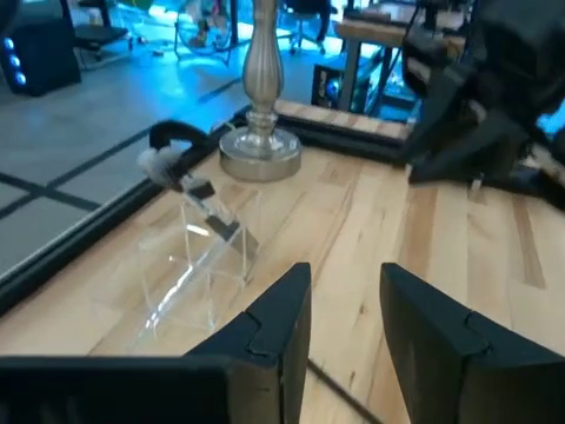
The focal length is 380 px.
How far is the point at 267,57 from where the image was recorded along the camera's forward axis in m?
0.520

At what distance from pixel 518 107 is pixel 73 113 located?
3195 millimetres

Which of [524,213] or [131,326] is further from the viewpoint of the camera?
[524,213]

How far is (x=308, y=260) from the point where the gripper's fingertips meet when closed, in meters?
0.330

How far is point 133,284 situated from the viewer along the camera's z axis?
0.399m

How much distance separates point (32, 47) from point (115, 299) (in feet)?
11.229

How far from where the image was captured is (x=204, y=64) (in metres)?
4.153

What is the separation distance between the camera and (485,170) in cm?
27.3

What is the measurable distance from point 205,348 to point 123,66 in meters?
4.363

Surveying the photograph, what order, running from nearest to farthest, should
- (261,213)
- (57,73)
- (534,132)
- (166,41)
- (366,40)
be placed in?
1. (534,132)
2. (261,213)
3. (366,40)
4. (57,73)
5. (166,41)

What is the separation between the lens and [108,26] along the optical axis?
3.929m

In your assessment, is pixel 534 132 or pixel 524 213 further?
pixel 524 213

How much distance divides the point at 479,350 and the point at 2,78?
4264 mm

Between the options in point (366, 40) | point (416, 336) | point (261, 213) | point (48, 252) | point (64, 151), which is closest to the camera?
point (416, 336)

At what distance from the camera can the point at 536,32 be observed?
21.6cm

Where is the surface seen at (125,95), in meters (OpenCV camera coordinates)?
(-1.275, -0.947, 3.223)

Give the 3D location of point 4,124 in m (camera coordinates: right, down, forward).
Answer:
(-1.850, -0.584, 2.685)

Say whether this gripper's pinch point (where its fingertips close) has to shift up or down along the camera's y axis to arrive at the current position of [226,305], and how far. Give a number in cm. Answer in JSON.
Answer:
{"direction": "down", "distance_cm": 7.2}

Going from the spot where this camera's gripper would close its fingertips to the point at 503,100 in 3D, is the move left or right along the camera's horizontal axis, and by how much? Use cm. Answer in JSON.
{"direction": "right", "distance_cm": 13.7}

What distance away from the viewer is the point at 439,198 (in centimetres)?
55.5

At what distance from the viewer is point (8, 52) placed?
9.675ft

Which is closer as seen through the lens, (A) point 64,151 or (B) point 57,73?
(A) point 64,151

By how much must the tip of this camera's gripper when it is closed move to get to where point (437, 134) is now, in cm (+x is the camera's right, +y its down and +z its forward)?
(9.6, -7.7, 16.6)

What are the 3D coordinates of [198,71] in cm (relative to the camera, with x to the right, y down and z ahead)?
(-83.2, -140.6, 389.7)

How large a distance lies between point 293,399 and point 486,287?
15.90 inches

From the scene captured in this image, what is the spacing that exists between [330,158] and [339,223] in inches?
7.17

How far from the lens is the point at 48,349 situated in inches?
13.23
